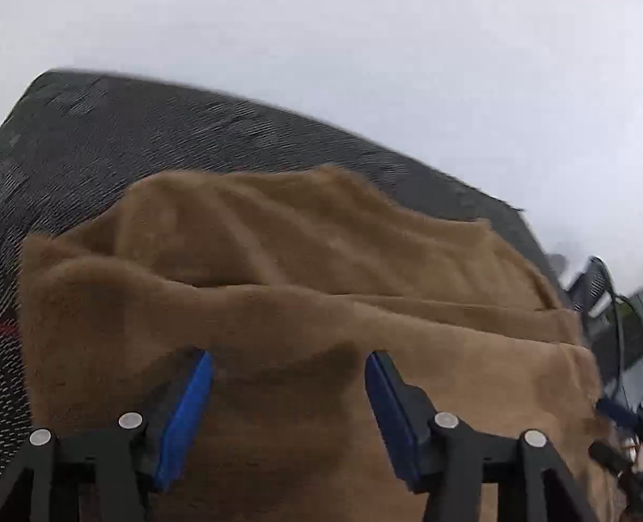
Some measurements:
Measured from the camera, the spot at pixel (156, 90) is 24cm away.
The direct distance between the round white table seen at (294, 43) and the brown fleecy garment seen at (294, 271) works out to 25cm.
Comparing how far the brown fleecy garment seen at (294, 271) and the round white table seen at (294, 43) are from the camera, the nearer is the brown fleecy garment.
